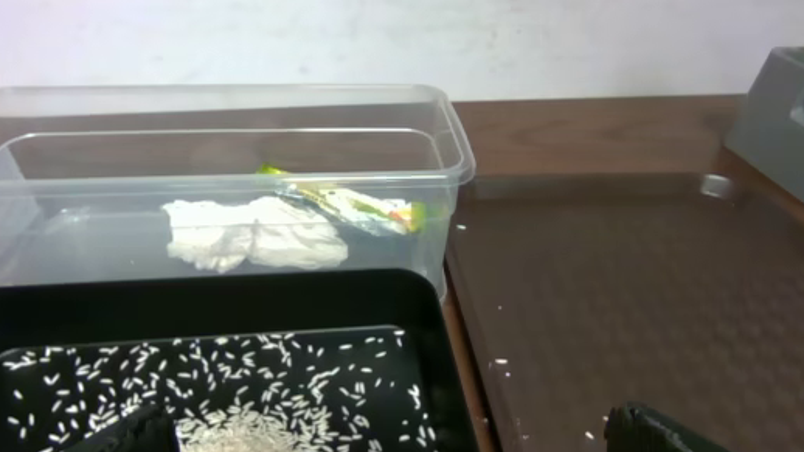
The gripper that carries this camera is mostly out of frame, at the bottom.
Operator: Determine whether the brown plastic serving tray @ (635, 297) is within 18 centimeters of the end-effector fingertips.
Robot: no
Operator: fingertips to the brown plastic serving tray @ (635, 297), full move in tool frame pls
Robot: 17.1 centimeters right, 11.0 centimeters down, 23.0 centimeters forward
